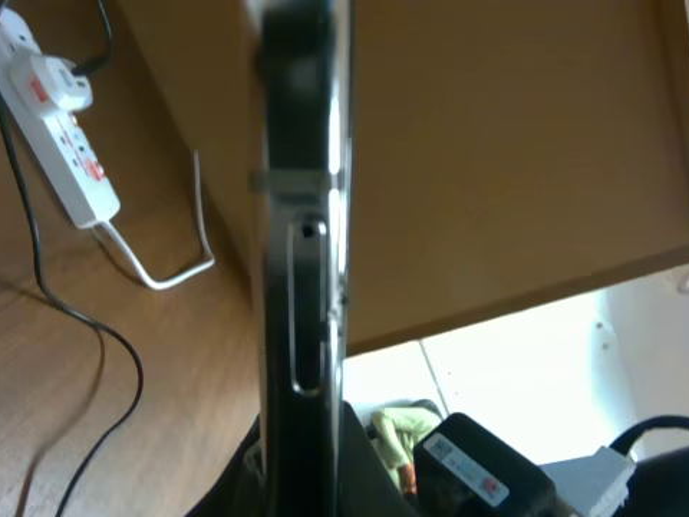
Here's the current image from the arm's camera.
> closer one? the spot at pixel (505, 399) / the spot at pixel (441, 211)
The spot at pixel (441, 211), by the look of it.
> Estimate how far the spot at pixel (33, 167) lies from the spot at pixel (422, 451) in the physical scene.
roughly 41.9 cm
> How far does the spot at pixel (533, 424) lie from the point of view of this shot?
Roughly 300.4 cm.
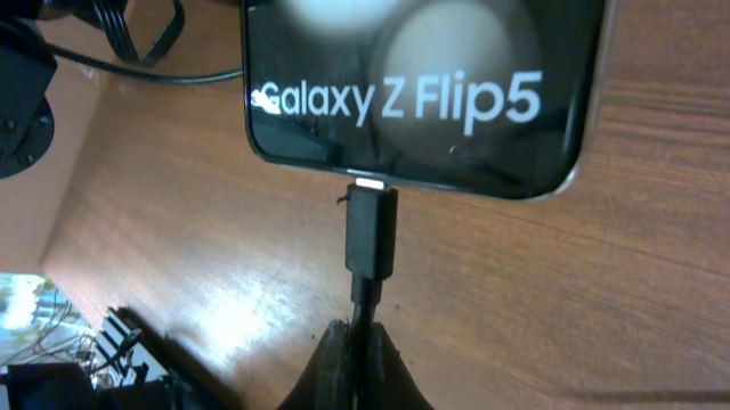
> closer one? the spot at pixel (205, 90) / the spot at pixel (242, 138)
The spot at pixel (242, 138), by the look of it.
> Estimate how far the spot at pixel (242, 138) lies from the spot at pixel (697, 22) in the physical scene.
roughly 41.8 cm
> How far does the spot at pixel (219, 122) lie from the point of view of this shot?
Roughly 48.3 cm.
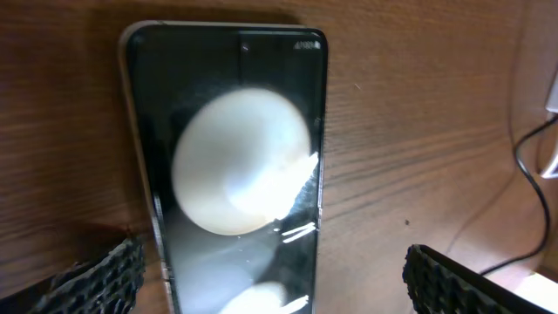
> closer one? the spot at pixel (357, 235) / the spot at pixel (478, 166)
The spot at pixel (357, 235), by the look of it.
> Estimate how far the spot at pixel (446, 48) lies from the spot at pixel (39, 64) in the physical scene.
roughly 19.7 cm
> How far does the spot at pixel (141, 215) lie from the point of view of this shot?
Roughly 9.7 cm.
